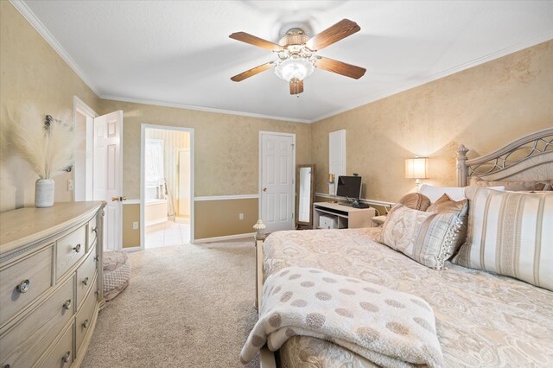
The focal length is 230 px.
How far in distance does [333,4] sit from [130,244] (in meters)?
4.11

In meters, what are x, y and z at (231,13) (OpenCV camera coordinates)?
(-0.34, -1.27, 1.74)

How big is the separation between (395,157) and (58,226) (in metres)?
3.52

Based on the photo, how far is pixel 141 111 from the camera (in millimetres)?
3797

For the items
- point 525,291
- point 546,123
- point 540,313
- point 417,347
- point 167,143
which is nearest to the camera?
point 417,347

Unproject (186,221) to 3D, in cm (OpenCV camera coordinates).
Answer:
(-234, 98, 607)

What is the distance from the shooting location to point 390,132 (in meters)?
3.33

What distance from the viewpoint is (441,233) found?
1458mm

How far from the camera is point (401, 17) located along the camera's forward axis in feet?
5.84

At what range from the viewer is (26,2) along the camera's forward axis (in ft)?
5.32

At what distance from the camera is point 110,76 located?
287 cm

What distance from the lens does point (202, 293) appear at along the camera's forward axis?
2443mm

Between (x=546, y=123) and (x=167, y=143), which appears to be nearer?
(x=546, y=123)

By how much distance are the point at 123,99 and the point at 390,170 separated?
165 inches

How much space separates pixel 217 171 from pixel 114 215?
5.75 ft

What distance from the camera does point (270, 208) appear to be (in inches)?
192

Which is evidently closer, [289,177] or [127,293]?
[127,293]

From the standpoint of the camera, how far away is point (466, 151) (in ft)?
7.55

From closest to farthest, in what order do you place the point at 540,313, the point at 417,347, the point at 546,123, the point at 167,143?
the point at 417,347
the point at 540,313
the point at 546,123
the point at 167,143

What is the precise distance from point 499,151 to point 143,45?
335 cm

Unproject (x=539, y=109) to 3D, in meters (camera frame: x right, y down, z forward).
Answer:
(2.25, -0.64, 2.00)

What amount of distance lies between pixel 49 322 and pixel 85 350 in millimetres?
660

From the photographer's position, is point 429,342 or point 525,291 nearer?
point 429,342
